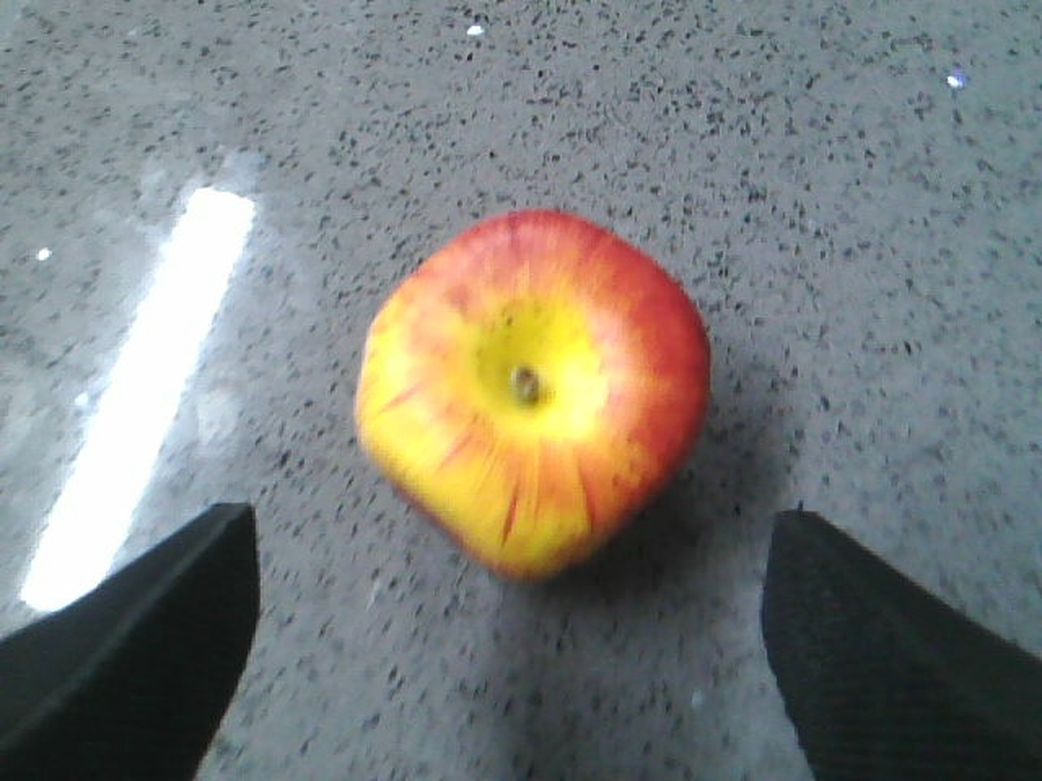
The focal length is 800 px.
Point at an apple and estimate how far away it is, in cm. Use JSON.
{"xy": [533, 397], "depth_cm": 15.4}
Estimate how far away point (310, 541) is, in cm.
20.8
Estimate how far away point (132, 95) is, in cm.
24.0
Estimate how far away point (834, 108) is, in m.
0.239
